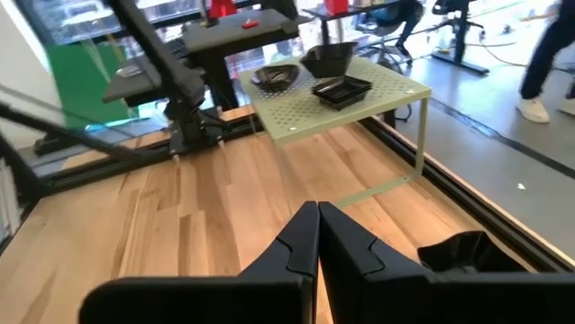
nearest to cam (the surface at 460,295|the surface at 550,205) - the surface at 460,295
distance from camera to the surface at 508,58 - 283.1 cm
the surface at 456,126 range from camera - 212.2 cm
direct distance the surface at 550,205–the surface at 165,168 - 174.8 cm
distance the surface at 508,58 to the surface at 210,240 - 346.2 cm
